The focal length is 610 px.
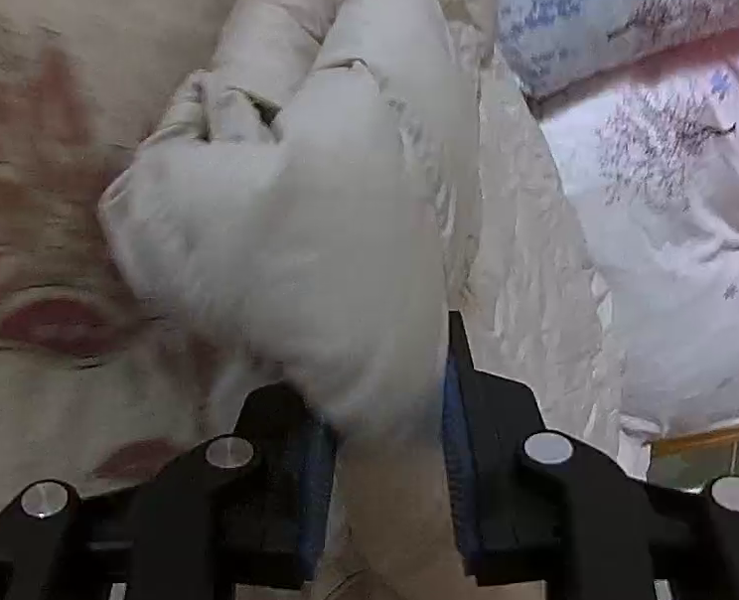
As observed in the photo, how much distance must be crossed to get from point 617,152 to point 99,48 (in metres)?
0.41

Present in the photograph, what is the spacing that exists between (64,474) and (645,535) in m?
0.11

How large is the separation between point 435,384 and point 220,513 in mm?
43

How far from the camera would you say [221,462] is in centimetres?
7.9

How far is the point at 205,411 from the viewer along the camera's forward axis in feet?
0.52

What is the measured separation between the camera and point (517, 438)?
0.09 meters

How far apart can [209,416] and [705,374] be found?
0.59 metres

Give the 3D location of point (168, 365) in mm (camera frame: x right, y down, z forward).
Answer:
(-51, 18, 151)

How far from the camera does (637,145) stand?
44.6 centimetres

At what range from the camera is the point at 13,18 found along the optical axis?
0.11m

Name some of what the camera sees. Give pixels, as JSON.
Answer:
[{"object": "cream padded coat", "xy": [316, 211]}]

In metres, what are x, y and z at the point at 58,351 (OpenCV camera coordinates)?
(-0.067, 0.014, 0.120)

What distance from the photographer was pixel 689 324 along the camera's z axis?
1.789ft

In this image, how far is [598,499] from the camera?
0.229 feet

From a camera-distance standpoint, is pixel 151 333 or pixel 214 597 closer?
pixel 214 597

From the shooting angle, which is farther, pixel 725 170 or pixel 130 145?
pixel 725 170

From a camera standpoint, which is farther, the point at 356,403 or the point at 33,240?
the point at 33,240

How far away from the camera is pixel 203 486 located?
7.5cm
